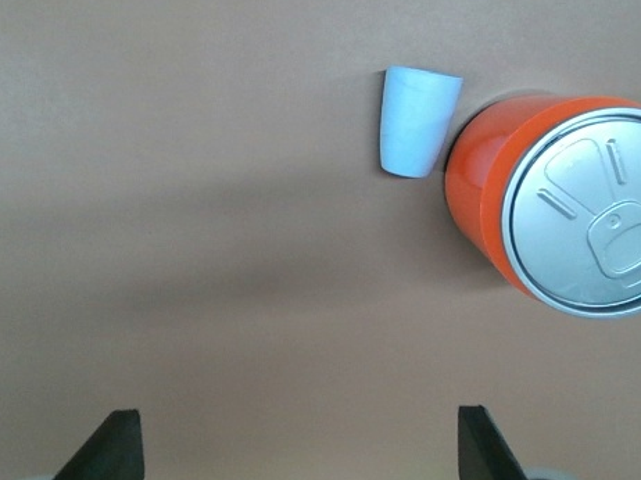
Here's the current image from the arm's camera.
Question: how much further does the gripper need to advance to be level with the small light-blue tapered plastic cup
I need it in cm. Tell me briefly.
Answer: 38.2 centimeters in the pointing direction.

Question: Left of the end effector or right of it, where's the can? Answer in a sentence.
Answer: I'd say right.

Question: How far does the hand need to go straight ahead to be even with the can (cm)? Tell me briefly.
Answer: 25.4 centimeters ahead.

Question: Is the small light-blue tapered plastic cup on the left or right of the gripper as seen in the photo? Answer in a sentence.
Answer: That's right.

